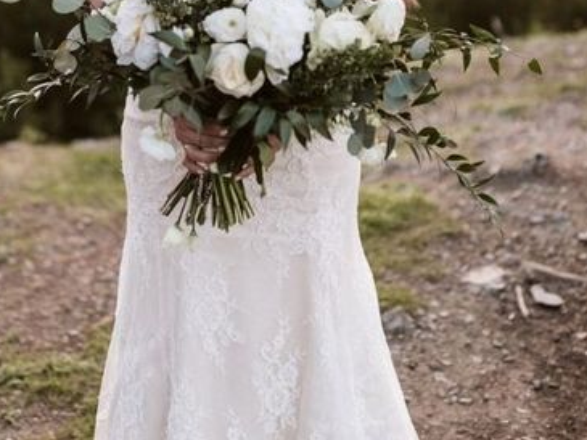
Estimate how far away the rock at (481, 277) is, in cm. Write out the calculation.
Opposite edges: (462, 278), (507, 278)
Physical size ≈ 22.4 cm
Apparent size = 507 − 462 = 45 px
Focal length ≈ 1090 px
Distance = focal length × physical size / apparent size = 1090 × 22.4 / 45 = 542.6 cm
